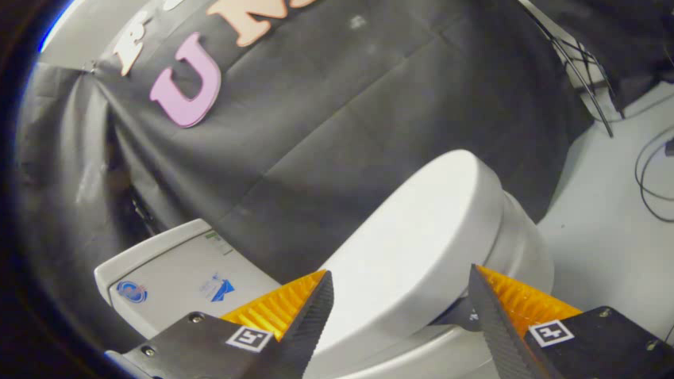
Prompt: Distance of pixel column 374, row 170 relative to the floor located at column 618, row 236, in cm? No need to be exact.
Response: 65 cm

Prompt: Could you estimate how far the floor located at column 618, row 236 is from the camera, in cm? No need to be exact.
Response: 30 cm

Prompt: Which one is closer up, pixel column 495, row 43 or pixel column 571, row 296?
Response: pixel column 571, row 296

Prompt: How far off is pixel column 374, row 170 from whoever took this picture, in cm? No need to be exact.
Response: 68 cm

